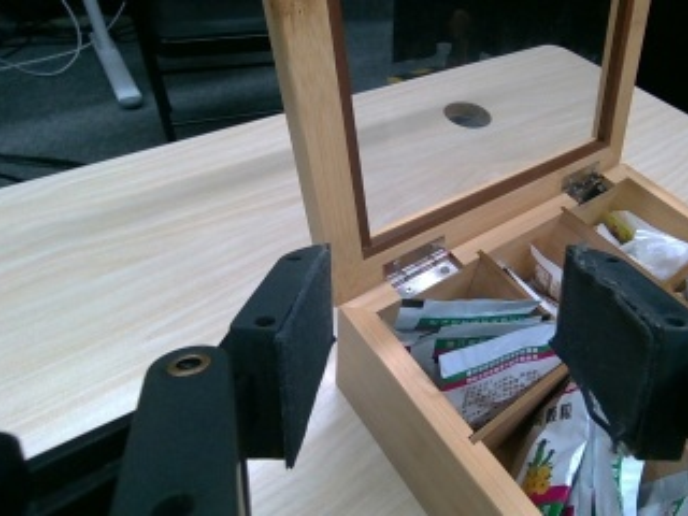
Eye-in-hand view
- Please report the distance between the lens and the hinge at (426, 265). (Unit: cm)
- It's roughly 23.3 centimetres from the lens.
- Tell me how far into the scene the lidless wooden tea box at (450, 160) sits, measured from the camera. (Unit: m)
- The camera is 0.231 metres from the lidless wooden tea box at (450, 160).
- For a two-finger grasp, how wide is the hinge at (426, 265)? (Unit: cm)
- I'd say 1.8 centimetres.
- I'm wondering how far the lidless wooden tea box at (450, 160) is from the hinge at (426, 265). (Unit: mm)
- roughly 53 millimetres
